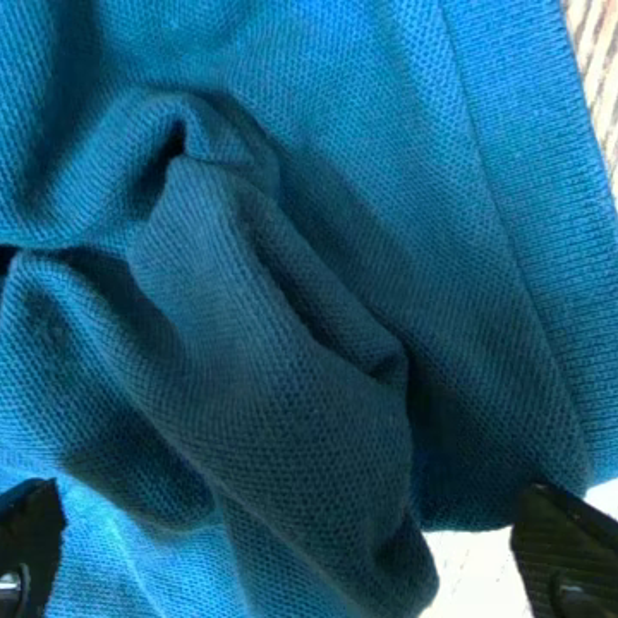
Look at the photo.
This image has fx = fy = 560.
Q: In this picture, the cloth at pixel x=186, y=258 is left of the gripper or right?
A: left
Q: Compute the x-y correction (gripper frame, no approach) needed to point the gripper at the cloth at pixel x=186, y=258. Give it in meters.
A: 0.017 to the left, 0.039 up
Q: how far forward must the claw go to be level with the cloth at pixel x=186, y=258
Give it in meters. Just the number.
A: 0.018
